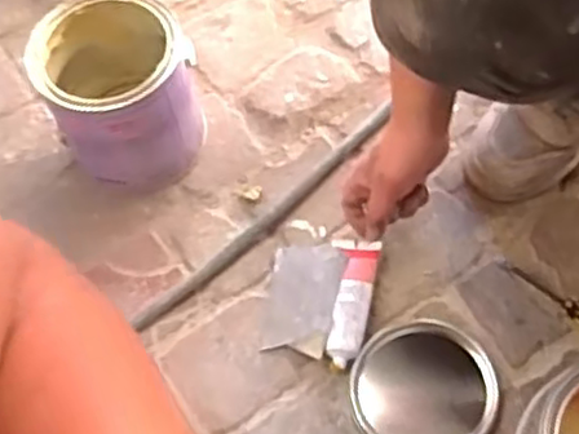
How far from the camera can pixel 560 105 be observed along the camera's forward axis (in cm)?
88.5

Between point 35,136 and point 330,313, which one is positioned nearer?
point 330,313

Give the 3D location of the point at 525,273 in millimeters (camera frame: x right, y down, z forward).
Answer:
(256, 62, 891)

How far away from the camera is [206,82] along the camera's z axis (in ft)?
3.477

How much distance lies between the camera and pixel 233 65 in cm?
106.7

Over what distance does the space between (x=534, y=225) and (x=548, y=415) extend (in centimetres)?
27.7

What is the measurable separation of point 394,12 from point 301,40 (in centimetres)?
49.3

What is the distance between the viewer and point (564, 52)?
0.585 meters

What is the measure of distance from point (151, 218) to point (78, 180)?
0.112 metres

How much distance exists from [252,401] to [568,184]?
429 mm

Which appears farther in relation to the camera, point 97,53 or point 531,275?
point 97,53

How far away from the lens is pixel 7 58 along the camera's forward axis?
1.113 metres

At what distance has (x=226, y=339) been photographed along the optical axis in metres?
0.881

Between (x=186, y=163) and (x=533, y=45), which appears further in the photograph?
(x=186, y=163)

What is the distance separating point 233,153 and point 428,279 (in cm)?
28.0

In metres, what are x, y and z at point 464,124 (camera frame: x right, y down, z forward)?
(0.204, -0.105, 0.976)

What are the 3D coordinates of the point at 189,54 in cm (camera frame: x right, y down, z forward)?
(-10.5, -16.9, 90.4)

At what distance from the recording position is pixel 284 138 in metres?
1.005

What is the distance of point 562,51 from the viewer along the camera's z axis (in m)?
0.584

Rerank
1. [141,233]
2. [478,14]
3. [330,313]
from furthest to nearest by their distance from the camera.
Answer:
[141,233]
[330,313]
[478,14]

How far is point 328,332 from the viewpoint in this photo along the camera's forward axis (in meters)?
0.851

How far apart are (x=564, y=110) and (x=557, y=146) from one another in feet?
0.127

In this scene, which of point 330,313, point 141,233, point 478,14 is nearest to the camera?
point 478,14
